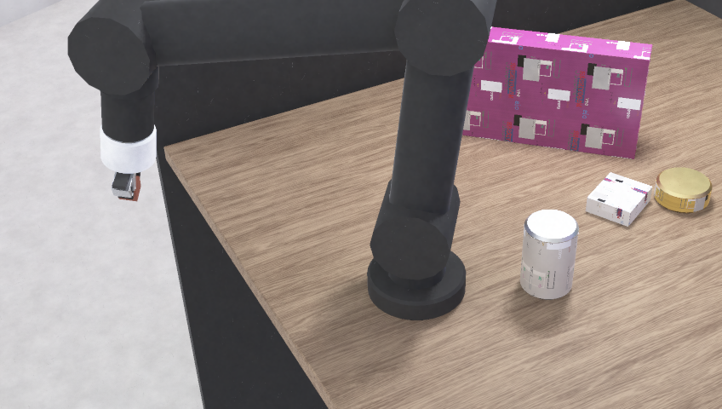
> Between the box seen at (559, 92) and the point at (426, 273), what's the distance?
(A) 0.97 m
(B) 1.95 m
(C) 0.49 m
C
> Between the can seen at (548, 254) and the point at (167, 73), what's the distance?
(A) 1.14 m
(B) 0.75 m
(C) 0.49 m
B
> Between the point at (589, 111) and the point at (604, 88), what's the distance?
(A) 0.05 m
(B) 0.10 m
A
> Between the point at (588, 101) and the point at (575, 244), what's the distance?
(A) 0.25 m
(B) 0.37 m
B
